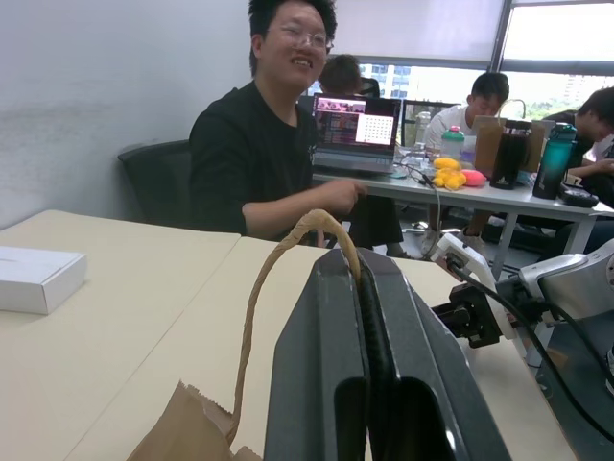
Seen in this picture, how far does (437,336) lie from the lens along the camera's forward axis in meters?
0.066

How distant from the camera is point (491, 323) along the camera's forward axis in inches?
15.76

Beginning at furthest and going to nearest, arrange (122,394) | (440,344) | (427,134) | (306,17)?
1. (427,134)
2. (306,17)
3. (122,394)
4. (440,344)

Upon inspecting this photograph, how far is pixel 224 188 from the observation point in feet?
2.788

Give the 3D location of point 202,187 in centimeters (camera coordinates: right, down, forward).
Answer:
(-23.3, -10.0, 85.3)

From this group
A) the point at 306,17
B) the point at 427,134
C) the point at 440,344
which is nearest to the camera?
the point at 440,344

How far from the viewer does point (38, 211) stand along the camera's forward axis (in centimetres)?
82.7

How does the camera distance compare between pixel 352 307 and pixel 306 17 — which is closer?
pixel 352 307

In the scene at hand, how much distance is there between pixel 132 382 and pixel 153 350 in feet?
0.165

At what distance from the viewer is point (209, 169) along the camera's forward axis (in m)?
0.847

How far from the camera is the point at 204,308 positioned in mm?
509

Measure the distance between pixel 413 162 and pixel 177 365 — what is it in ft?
4.144

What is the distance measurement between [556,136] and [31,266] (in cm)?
126.9

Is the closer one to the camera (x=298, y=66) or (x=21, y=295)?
(x=21, y=295)

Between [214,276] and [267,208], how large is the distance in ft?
1.006

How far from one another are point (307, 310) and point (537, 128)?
1.397 m

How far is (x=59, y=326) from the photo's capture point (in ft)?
1.463

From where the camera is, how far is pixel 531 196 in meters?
1.166

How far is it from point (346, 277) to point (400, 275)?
0.011 meters

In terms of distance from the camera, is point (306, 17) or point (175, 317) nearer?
point (175, 317)

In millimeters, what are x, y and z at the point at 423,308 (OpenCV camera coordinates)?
(22, 14, 71)

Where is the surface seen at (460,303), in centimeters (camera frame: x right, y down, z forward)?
(16.9, 7.8, 41.3)

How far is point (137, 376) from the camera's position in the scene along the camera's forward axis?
0.390m
